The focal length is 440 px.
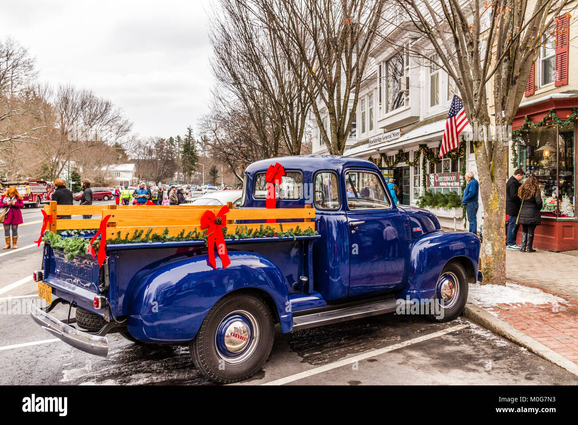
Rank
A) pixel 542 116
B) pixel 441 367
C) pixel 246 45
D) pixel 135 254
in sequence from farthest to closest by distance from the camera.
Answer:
pixel 246 45, pixel 542 116, pixel 441 367, pixel 135 254

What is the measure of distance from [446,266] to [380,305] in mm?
1234

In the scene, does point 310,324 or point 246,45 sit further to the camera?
point 246,45

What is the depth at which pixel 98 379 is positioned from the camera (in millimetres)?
3945

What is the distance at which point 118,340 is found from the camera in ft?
16.6

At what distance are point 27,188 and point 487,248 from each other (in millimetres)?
34422

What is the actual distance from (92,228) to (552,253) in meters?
10.3

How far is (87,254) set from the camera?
12.2ft

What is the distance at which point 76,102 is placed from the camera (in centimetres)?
4766

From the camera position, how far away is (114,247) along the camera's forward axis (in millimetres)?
3281

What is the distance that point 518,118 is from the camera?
38.3 ft

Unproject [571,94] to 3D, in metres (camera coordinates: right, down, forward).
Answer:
(6.43, -2.69, 10.06)

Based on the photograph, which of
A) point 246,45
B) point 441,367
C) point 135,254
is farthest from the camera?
point 246,45

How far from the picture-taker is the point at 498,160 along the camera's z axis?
23.0 ft

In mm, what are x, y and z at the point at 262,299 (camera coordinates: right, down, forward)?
(-239, 800, 4066)

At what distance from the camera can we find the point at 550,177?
1120cm

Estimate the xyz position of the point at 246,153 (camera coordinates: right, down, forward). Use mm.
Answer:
(-3175, -4438, 33031)

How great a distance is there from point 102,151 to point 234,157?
31110 millimetres

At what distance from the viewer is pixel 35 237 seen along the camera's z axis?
1492 cm

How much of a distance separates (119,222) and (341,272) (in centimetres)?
228

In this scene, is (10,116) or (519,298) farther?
(10,116)

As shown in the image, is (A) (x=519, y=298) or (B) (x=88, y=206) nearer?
(B) (x=88, y=206)

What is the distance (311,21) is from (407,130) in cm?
807
